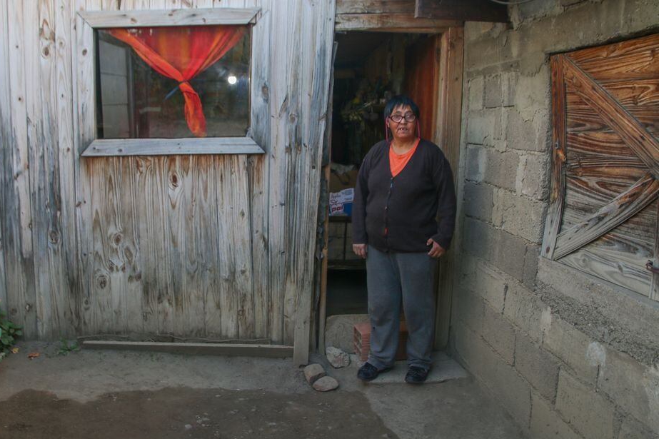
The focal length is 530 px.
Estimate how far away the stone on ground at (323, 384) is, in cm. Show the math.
Endpoints: (312, 387), (337, 381)
Actual size: about 19.6 cm
Apparent size = sqrt((337 - 312)^2 + (387 - 381)^2) = 26 px
Depth = focal length * actual size / apparent size = 530 * 19.6 / 26 = 399.5 cm
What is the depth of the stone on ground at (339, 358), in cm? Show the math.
Endpoints: (326, 357), (349, 357)
Actual size: about 19.3 cm
Apparent size = 349 - 326 = 23 px
Depth = focal length * actual size / apparent size = 530 * 19.3 / 23 = 444.7 cm
